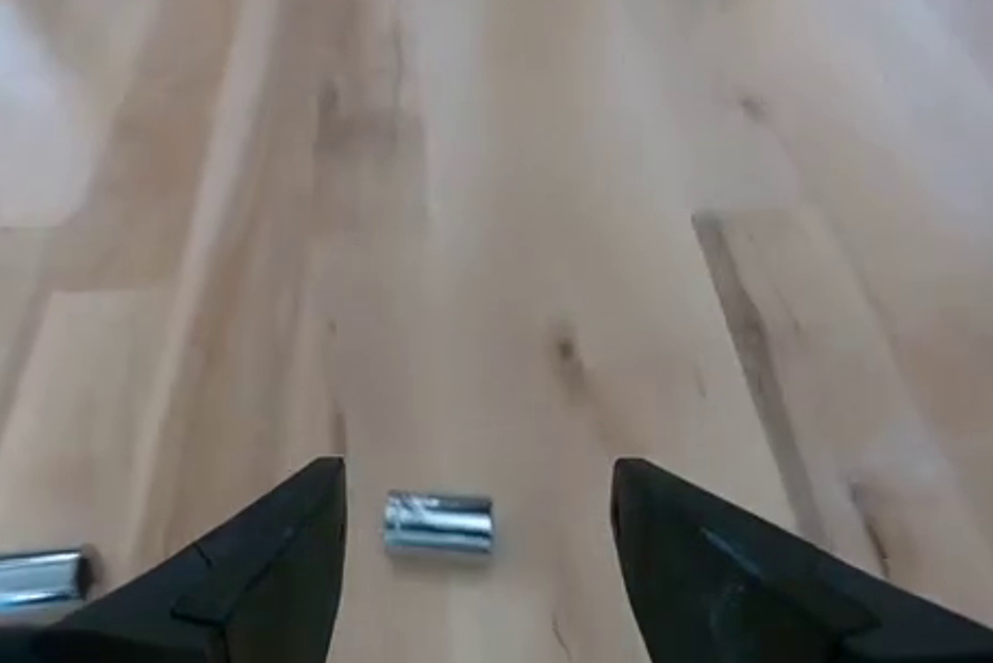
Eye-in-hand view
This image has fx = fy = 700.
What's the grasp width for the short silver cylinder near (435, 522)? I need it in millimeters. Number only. 13
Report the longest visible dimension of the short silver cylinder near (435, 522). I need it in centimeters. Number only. 2.6
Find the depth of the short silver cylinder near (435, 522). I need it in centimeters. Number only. 17.2
